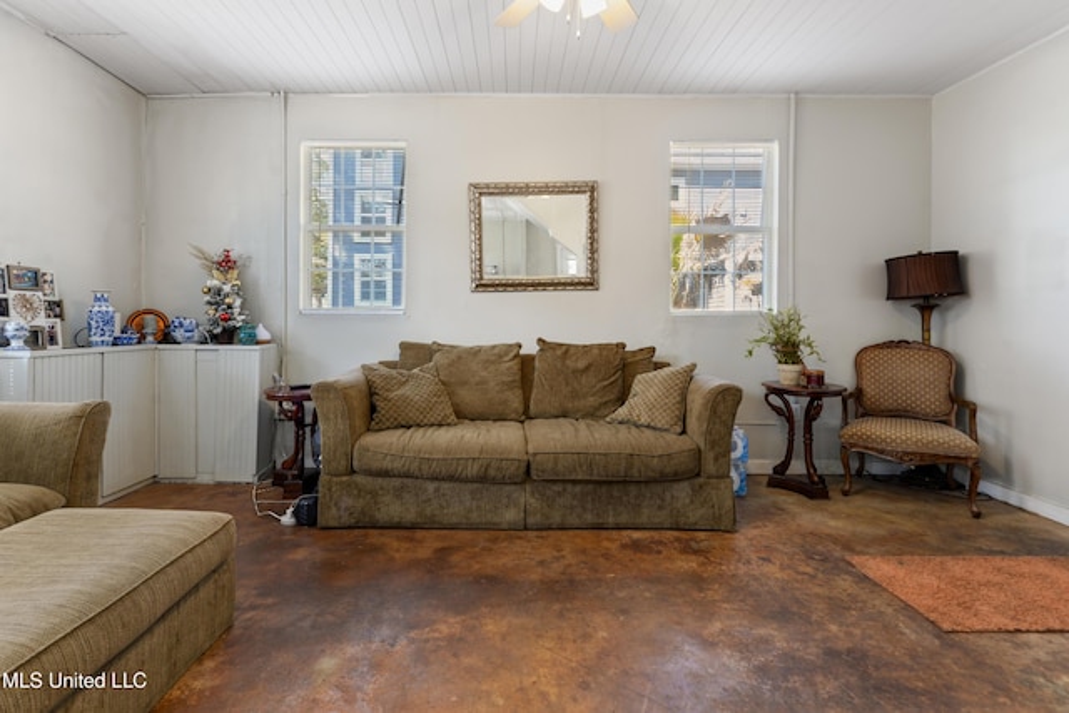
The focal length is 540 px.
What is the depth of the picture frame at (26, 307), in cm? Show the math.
Opposite edges: (8, 307), (45, 307)
Physical span ≈ 19.9 cm
Span in the image = 45 - 8 = 37 px
Distance = focal length * physical span / span in the image = 540 * 19.9 / 37 = 290.4 cm
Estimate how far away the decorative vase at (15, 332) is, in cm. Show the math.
Opposite edges: (16, 319), (16, 350)
Physical span ≈ 15.5 cm
Span in the image = 350 - 319 = 31 px
Distance = focal length * physical span / span in the image = 540 * 15.5 / 31 = 270.0 cm
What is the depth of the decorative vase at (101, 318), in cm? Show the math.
Opposite edges: (101, 291), (101, 346)
Physical span ≈ 33.3 cm
Span in the image = 346 - 291 = 55 px
Distance = focal length * physical span / span in the image = 540 * 33.3 / 55 = 326.9 cm
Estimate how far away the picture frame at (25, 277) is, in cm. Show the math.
Opposite edges: (6, 277), (40, 277)
Physical span ≈ 18.3 cm
Span in the image = 40 - 6 = 34 px
Distance = focal length * physical span / span in the image = 540 * 18.3 / 34 = 290.6 cm
